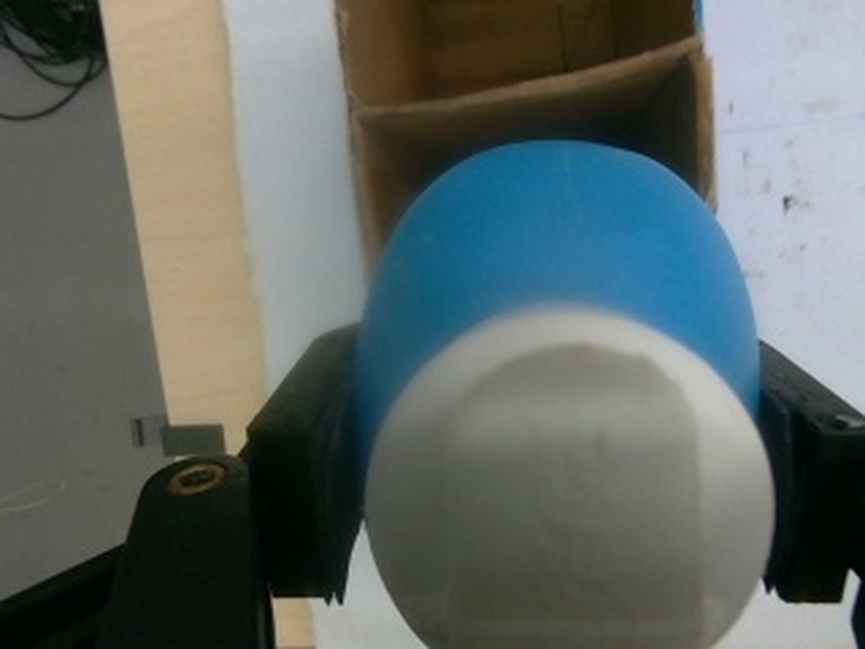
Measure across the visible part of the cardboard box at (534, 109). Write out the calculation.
True size ~ 9.5 cm
Edges: (352, 130), (709, 89)
Size in the image = sqrt((709 - 352)**2 + (130 - 89)**2) = 359 px
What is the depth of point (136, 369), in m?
1.041
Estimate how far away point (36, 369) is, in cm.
107.0
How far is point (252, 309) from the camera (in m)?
0.361
